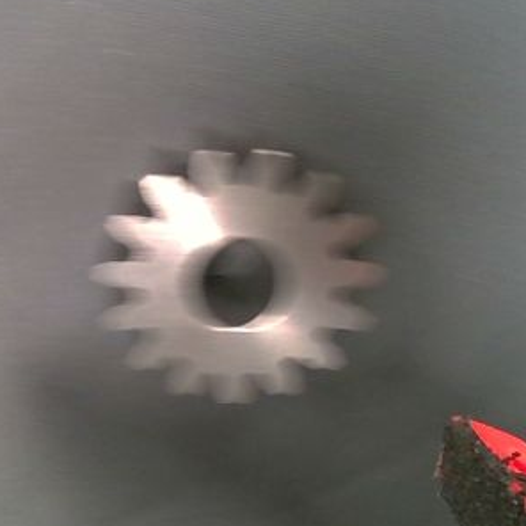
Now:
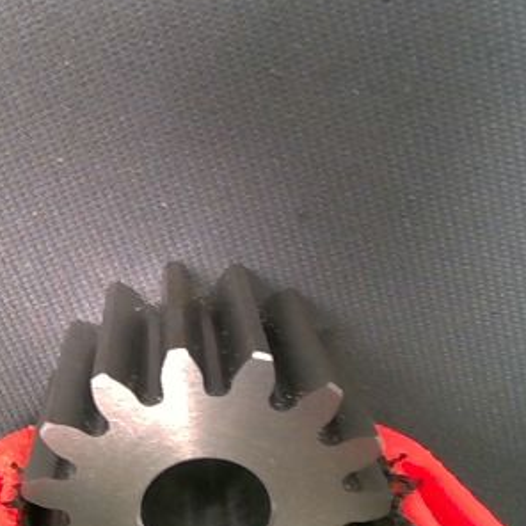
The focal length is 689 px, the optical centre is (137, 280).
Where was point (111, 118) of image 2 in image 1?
[153, 20]
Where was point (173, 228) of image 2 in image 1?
[202, 103]
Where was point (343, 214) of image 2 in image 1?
[327, 84]
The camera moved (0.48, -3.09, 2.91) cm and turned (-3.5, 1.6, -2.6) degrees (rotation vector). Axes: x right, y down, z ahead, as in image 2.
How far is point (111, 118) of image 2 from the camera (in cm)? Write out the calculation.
Same point in image 1: (153, 20)
Lens distortion: small
Corrected for the turn = (153, 20) rotated by (3.5, -1.6, 2.6) degrees = (147, -29)
Disparity in y = -29 - 118 = -147 px
Pixels from centre = -29 - 280 = -309 px
Depth = (focal length · move down - pixels from centre · move ahead) / disparity = (689 · (-3.09) - (-309) · 2.91) / (-147) = (-2129.01 - (-899.19)) / (-147) = -1229.82 / (-147) = 8.4 cm
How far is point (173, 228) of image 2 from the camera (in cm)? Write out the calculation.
Same point in image 1: (202, 103)
Lens distortion: small
Corrected for the turn = (202, 103) rotated by (3.5, -1.6, 2.6) degrees = (193, 61)
Disparity in y = 61 - 228 = -167 px
Pixels from centre = 61 - 280 = -219 px
Depth = (focal length · move down - pixels from centre · move ahead) / disparity = (689 · (-3.09) - (-219) · 2.91) / (-167) = (-2129.01 - (-637.29)) / (-167) = -1491.72 / (-167) = 8.9 cm
